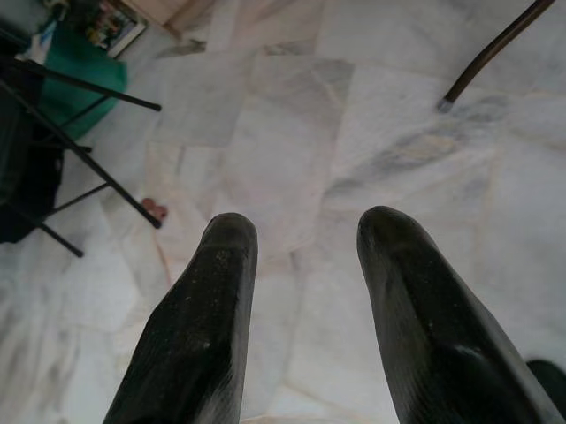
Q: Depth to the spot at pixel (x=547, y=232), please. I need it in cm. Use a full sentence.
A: The range from the camera to the spot at pixel (x=547, y=232) is 56.7 cm.
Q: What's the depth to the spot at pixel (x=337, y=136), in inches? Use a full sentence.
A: Looking through the camera, the spot at pixel (x=337, y=136) is about 32.3 in away.
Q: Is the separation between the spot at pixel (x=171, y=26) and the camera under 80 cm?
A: no
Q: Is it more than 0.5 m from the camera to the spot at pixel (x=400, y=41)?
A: yes
